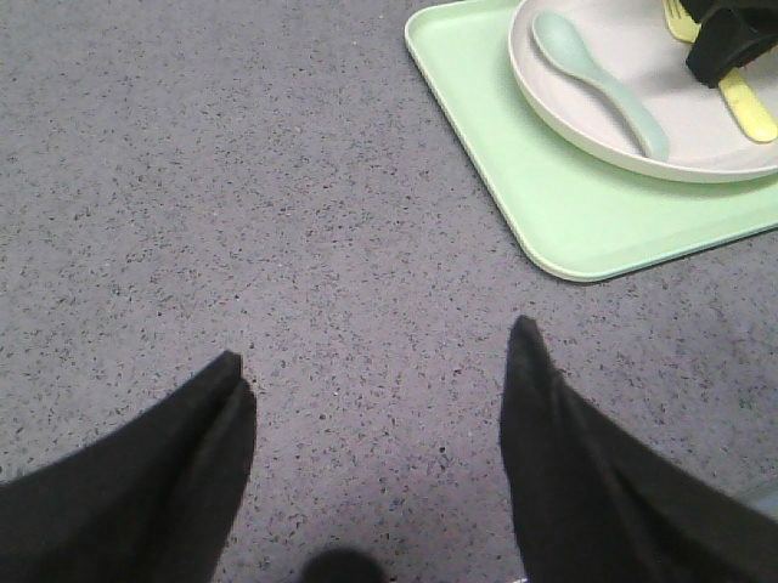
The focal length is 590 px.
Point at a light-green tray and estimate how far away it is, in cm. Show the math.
Pixel: (592, 221)
Edges: (413, 56), (700, 250)
Apparent size = √((700 - 413)² + (250 - 56)²) = 346 px
Actual size ≈ 23.2 cm
Distance from the camera = focal length × actual size / apparent size = 590 × 23.2 / 346 = 39.6 cm
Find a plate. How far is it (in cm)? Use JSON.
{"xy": [627, 37], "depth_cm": 46.5}
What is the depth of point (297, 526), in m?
0.262
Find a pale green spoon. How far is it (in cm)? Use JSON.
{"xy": [557, 37], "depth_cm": 43.3}
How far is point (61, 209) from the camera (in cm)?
36.0
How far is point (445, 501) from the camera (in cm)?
27.0
